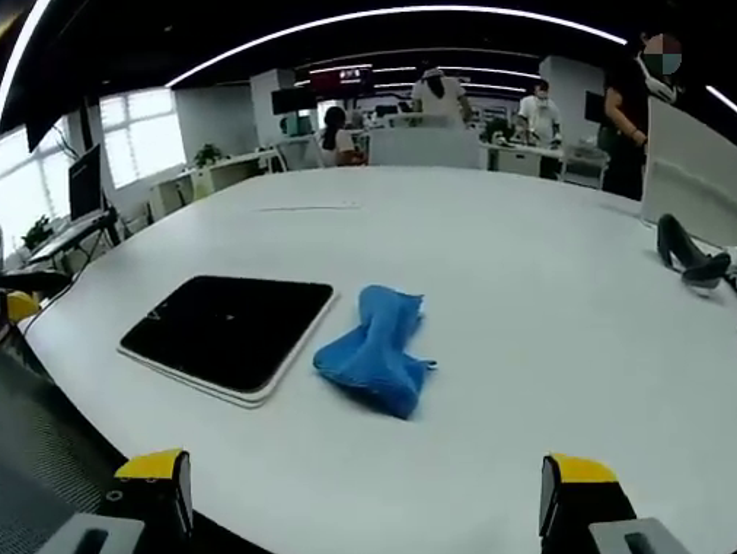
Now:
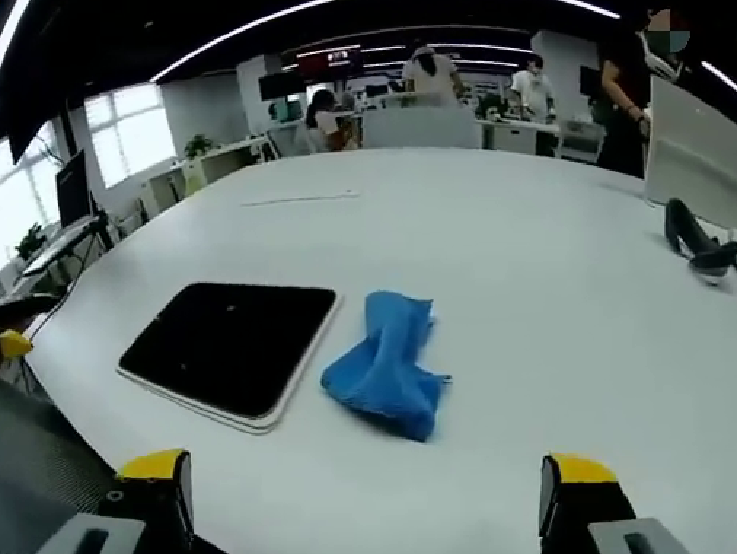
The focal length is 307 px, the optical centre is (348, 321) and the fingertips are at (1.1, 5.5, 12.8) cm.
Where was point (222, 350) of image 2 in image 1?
[221, 333]
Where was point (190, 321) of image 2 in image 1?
[192, 307]
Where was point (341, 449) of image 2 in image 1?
[328, 423]
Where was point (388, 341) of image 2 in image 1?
[377, 328]
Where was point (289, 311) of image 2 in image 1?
[287, 302]
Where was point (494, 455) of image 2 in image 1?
[477, 437]
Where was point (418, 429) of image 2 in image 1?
[400, 405]
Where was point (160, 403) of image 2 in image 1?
[159, 379]
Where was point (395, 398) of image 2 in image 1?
[379, 373]
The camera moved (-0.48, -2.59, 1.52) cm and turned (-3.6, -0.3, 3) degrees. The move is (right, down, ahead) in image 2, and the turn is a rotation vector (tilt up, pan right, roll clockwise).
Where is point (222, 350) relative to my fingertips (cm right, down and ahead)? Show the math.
In image 1: (221, 333)
Lens distortion: small
Without the rotation = (221, 333) rotated by (3.6, 0.3, -3) degrees = (223, 320)
Disparity in y = 320 - 350 = -30 px
Pixels from centre = 320 - 321 = -1 px
Depth = (focal length · move down - pixels from centre · move ahead) / disparity = (307 · (-2.59) - (-1) · 1.52) / (-30) = (-795.13 - (-1.52)) / (-30) = -793.61 / (-30) = 26.5 cm
Right of the camera ≈ -11.6 cm
Down from the camera ≈ 2.7 cm
From the fingertips = (right, down, depth) - fingertips = (-11.6, 2.7, 26.5) - (1.1, 5.5, 12.8) = (-12.7, -2.8, 13.7) cm
Between the fingers? no
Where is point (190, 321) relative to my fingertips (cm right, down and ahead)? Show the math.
In image 1: (192, 307)
Lens distortion: noticeable, but triangulation still works here
Without the rotation = (192, 307) rotated by (3.6, 0.3, -3) degrees = (192, 296)
Disparity in y = 296 - 321 = -25 px
Pixels from centre = 296 - 321 = -25 px
Depth = (focal length · move down - pixels from centre · move ahead) / disparity = (307 · (-2.59) - (-25) · 1.52) / (-25) = (-795.13 - (-38)) / (-25) = -757.13 / (-25) = 30.3 cm
Right of the camera ≈ -17.3 cm
Down from the camera ≈ 0.0 cm
From the fingertips = (right, down, depth) - fingertips = (-17.3, 0.0, 30.3) - (1.1, 5.5, 12.8) = (-18.4, -5.5, 17.5) cm
Between the fingers? no
